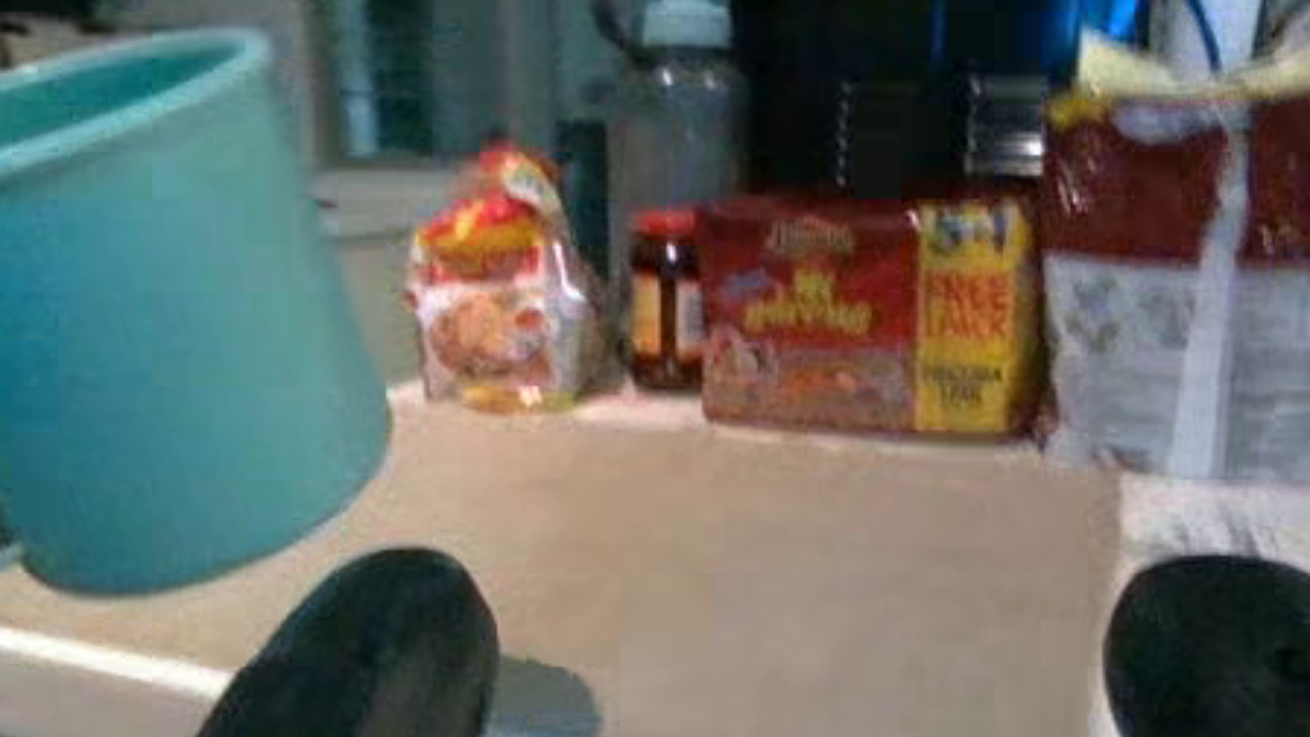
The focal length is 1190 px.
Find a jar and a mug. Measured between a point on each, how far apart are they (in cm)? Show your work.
Jar: pixel (665, 276), depth ≈ 71.4 cm
Mug: pixel (74, 247), depth ≈ 18.9 cm
Difference in the image plane ≈ 12.4 cm
Depth difference = 71.4 − 18.9 = 52.5 cm
Straight-line distance = √(difference in the image plane² + depth difference²) = √(12.4² + 52.5²) = 53.9 cm
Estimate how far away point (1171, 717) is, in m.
0.09
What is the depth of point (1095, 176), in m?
0.55
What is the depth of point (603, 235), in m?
0.78
